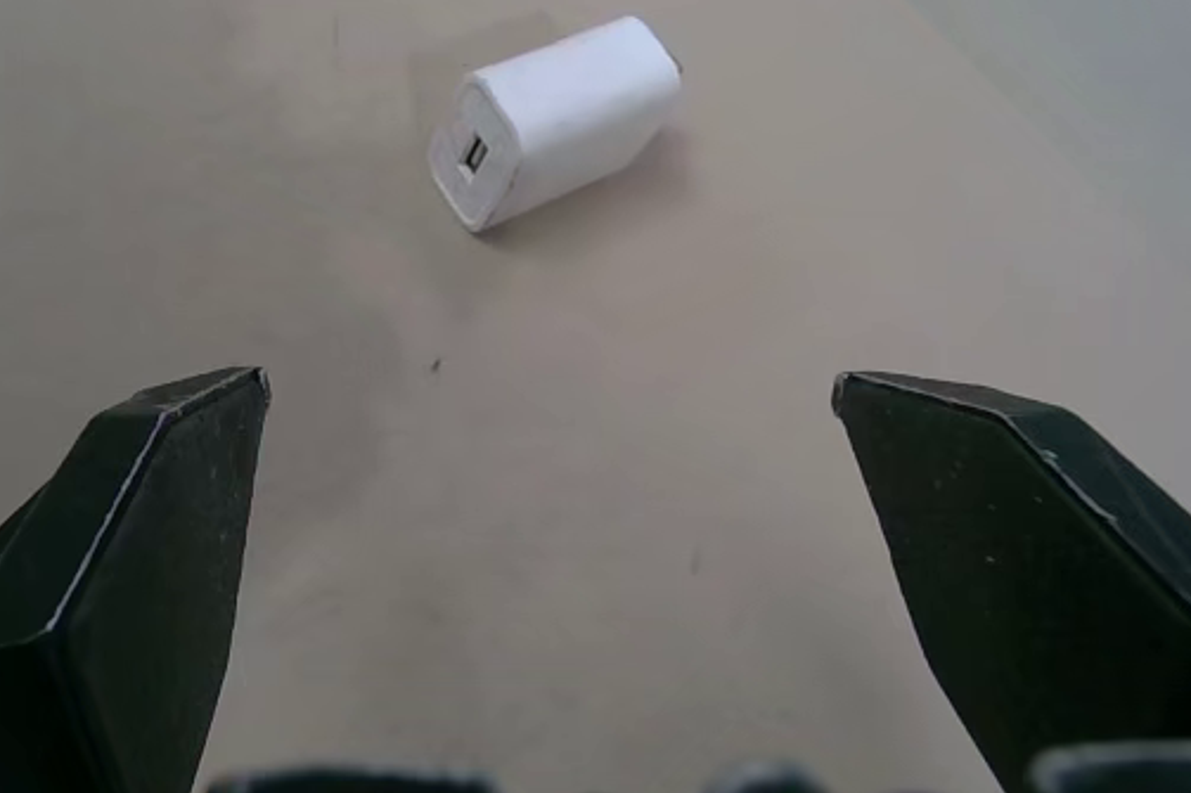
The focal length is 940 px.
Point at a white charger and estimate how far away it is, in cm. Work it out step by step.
Pixel: (548, 119)
Edge pixels: (431, 172), (676, 64)
Span in pixels = √((676 - 431)² + (172 - 64)²) = 268 px
Real span ≈ 5.8 cm
Depth = focal length · real span / span in pixels = 940 · 5.8 / 268 = 20.3 cm
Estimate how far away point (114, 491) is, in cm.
6.7
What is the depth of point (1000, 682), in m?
0.074
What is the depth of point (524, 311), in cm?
19.7
